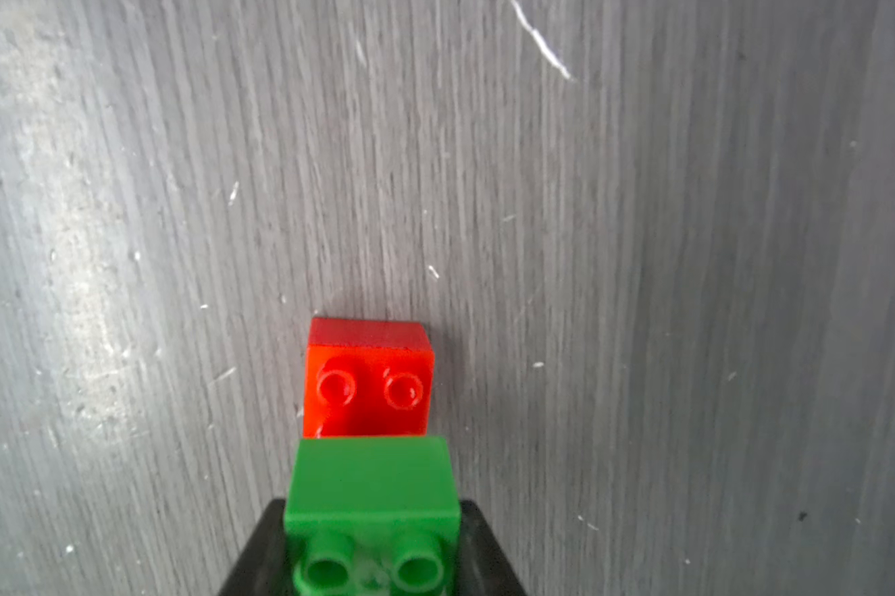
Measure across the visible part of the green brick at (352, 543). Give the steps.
Actual span ≈ 2.9 cm
Edges: (289, 545), (457, 542)
Span in the image = sqrt((457 - 289)^2 + (545 - 542)^2) = 168 px
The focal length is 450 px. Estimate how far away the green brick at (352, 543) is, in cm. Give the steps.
Depth = focal length * actual span / span in the image = 450 * 2.9 / 168 = 7.8 cm
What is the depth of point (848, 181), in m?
0.13
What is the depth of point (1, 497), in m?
0.13
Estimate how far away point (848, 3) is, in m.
0.12
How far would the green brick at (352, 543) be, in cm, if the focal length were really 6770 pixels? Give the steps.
Depth = focal length * actual span / span in the image = 6770 * 2.9 / 168 = 116.9 cm
